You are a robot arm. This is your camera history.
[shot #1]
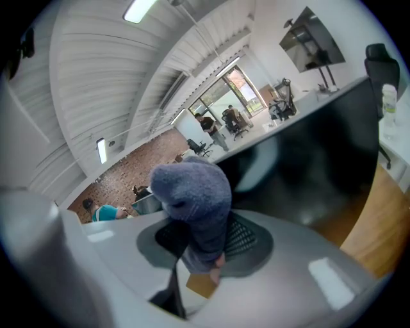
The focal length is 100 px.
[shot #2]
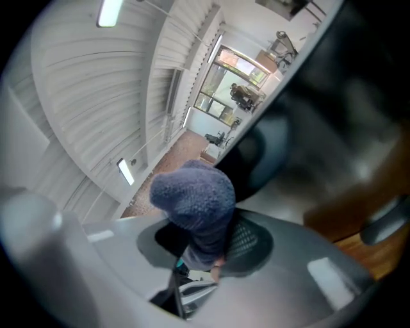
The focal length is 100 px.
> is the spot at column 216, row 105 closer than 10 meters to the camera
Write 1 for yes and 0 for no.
1
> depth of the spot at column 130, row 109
Maybe 1.60 meters.
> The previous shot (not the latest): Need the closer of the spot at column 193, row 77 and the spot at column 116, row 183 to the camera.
Going with the spot at column 193, row 77.
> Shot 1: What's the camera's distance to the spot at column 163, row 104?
I'd estimate 2.69 meters.
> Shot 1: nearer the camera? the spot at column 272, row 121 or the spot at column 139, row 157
That's the spot at column 272, row 121.
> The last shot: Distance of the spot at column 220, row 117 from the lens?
The spot at column 220, row 117 sits about 4.99 meters away.
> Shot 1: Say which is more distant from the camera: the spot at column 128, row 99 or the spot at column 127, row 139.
The spot at column 127, row 139 is further away.
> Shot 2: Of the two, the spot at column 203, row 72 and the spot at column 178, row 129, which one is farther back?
The spot at column 178, row 129 is farther.
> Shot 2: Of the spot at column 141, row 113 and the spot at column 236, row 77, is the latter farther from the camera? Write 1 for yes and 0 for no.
1
